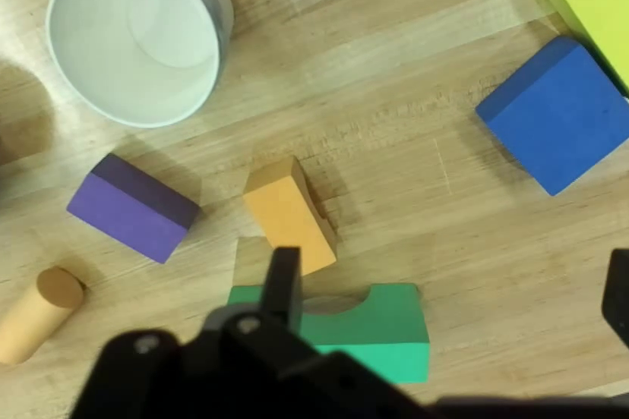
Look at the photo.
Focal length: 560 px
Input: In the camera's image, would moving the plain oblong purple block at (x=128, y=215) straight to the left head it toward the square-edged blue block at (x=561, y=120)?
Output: No
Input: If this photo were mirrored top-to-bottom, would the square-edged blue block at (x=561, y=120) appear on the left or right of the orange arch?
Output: Right
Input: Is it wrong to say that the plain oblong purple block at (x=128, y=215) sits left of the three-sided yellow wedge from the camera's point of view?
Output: No
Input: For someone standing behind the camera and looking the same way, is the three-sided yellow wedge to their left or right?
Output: Right
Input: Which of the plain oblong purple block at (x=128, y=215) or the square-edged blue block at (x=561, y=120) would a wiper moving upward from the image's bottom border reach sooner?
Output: The plain oblong purple block
